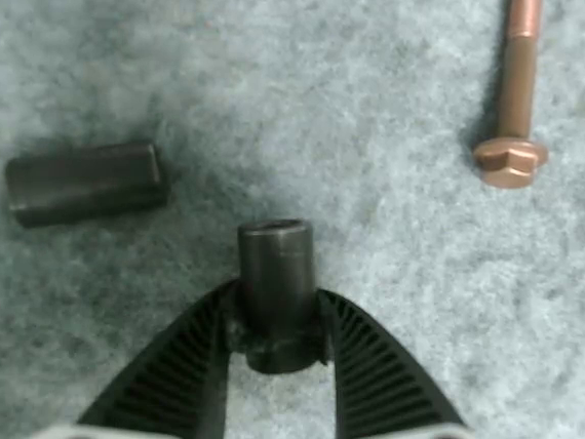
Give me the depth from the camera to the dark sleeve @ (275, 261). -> 10.4 centimetres
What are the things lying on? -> They are lying on a mottled grey surface.
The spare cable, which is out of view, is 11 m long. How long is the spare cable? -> The spare cable is 11 m long.
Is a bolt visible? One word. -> Yes
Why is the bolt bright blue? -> The bolt isn't blue; it's a coppery brown.
